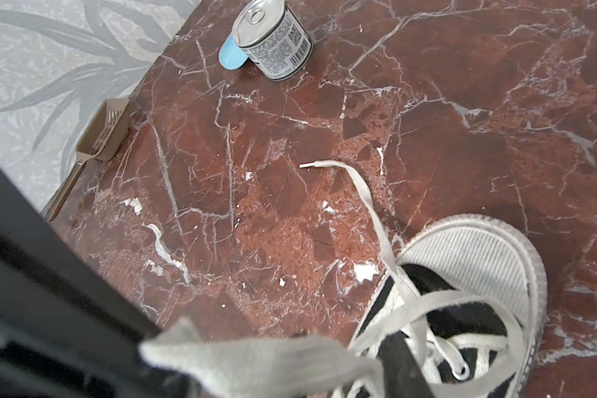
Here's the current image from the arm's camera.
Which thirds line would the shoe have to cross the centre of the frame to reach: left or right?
Left.
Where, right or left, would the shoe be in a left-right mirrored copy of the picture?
Left.
